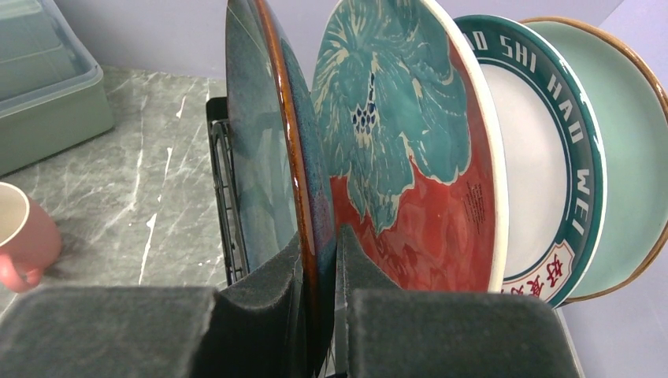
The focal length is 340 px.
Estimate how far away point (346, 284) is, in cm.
8.1
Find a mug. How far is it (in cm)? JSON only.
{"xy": [31, 243], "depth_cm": 35.4}
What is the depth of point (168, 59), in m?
0.579
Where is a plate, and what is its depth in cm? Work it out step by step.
Location: (555, 157)
Opposite edges: (518, 23), (566, 296)
Apparent size = sqrt((566 - 518)^2 + (296 - 23)^2) = 277 px
Physical size: about 14.2 cm
Distance = focal length * physical size / apparent size = 340 * 14.2 / 277 = 17.4 cm
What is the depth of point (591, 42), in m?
0.190
